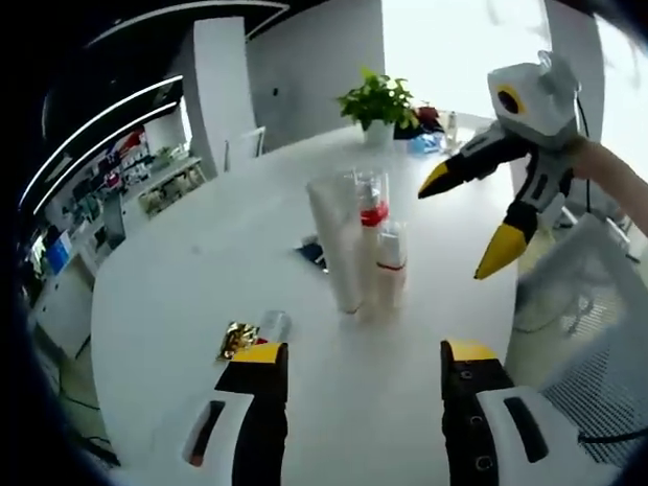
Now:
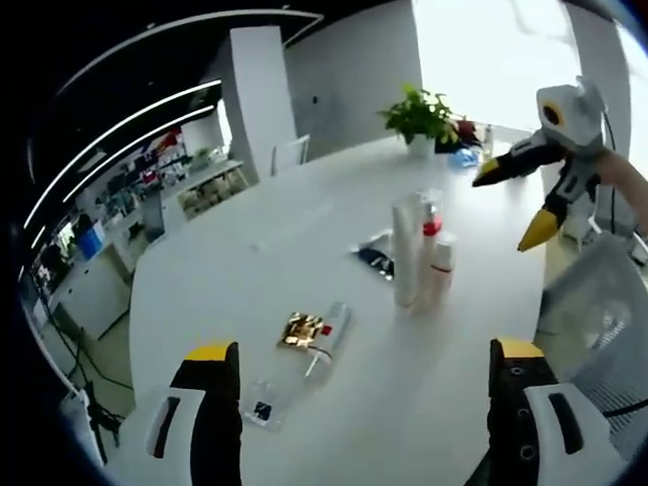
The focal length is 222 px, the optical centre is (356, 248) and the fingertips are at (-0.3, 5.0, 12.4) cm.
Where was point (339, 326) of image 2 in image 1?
[275, 338]
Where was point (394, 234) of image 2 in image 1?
[319, 223]
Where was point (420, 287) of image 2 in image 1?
[365, 289]
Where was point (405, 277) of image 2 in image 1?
[340, 276]
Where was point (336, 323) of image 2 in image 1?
[271, 335]
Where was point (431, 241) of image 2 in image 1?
[373, 233]
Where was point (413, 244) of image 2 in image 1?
[345, 235]
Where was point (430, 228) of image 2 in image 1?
[371, 216]
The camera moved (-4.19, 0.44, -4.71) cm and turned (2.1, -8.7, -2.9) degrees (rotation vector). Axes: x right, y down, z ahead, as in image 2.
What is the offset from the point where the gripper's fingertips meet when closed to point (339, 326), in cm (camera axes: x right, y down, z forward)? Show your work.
Same point in image 1: (275, 338)
Lens distortion: too large to triangulate
Depth ~ 28.5 cm
Right of the camera ~ -2.3 cm
Down from the camera ~ 10.5 cm
Offset = (right, down, depth) - fingertips = (-2.3, 10.5, 28.5) - (-0.3, 5.0, 12.4) = (-2.0, 5.5, 16.1) cm
Is that point where the fingertips would close? no
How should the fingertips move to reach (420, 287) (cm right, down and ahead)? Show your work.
Same point in image 1: (365, 289)
Lens distortion: too large to triangulate
Depth ~ 28.9 cm
Right of the camera ~ 8.8 cm
Down from the camera ~ 5.3 cm
Offset = (right, down, depth) - fingertips = (8.8, 5.3, 28.9) - (-0.3, 5.0, 12.4) = (9.1, 0.3, 16.5) cm
Is that point where the fingertips would close? no
